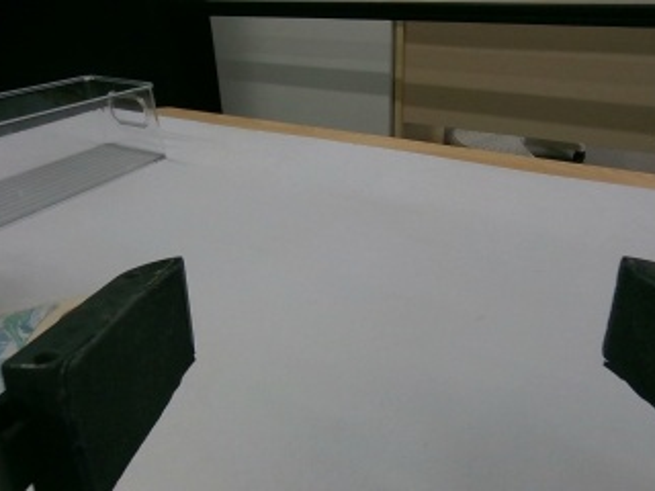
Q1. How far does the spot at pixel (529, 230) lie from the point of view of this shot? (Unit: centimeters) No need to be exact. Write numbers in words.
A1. Thirty-one centimetres.

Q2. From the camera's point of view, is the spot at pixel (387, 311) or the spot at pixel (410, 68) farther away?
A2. The spot at pixel (410, 68).

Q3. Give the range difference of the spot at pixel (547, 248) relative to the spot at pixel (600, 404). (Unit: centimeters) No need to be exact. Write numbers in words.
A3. Ten centimetres.

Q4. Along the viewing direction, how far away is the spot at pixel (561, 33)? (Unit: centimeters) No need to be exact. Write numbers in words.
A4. One hundred eighteen centimetres.

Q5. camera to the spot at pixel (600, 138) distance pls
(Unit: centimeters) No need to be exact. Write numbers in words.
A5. One hundred twenty-six centimetres.

